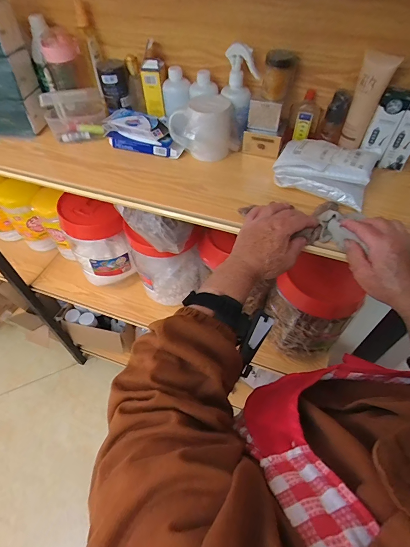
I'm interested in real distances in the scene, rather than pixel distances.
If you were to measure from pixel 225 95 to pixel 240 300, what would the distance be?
16.58 inches

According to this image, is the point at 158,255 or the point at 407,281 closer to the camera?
the point at 407,281

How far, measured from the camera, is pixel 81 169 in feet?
2.016

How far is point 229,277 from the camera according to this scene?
385mm

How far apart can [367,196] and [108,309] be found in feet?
2.570

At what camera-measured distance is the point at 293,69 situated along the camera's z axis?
533mm

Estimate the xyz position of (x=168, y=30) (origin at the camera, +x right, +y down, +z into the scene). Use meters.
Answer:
(-0.070, -0.462, 0.583)

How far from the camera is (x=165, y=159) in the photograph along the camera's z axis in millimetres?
626

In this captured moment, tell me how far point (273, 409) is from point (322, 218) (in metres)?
0.313

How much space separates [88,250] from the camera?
0.902 m

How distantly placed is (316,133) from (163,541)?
64.2 cm

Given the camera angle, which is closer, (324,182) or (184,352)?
(184,352)

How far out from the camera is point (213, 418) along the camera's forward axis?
0.845 ft

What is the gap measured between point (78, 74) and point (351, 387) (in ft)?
2.547

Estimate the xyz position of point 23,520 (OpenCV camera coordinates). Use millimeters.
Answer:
(-666, 903, 1120)

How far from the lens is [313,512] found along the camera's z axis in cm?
16.4

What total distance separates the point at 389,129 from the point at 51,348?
144.4cm

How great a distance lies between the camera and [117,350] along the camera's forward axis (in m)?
1.364

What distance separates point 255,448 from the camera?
24.1 cm

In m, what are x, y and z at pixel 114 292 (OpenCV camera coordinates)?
(-0.306, 0.064, 1.034)

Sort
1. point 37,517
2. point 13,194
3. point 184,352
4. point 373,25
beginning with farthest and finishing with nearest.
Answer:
1. point 37,517
2. point 13,194
3. point 373,25
4. point 184,352

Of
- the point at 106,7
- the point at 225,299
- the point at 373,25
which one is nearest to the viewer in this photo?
the point at 225,299

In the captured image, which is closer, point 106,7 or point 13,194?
point 106,7
